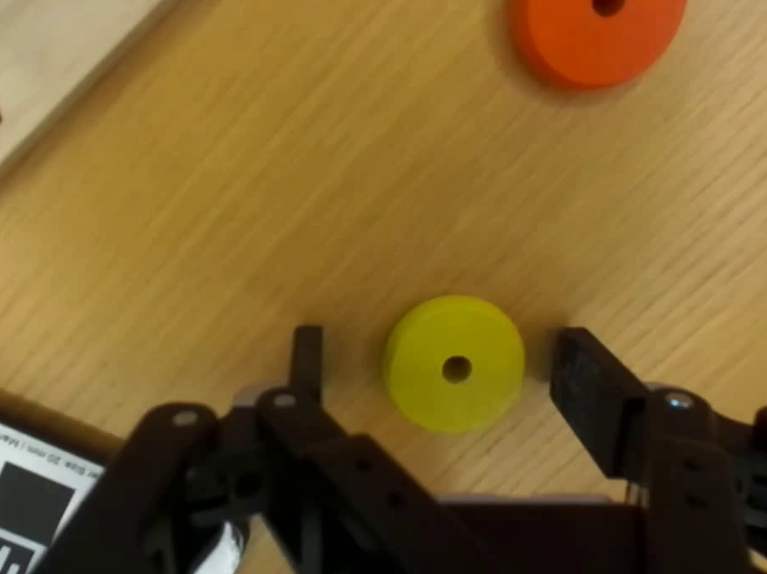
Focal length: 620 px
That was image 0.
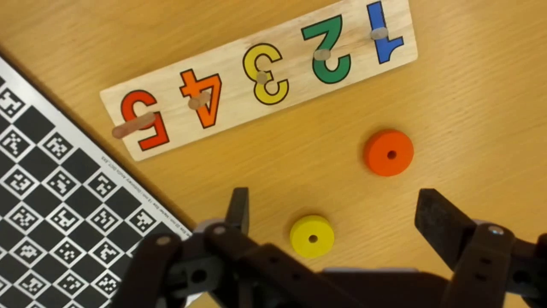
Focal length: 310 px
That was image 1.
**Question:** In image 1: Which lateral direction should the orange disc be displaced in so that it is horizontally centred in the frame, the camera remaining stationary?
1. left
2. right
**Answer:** 1.

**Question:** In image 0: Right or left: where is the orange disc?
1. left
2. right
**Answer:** 2.

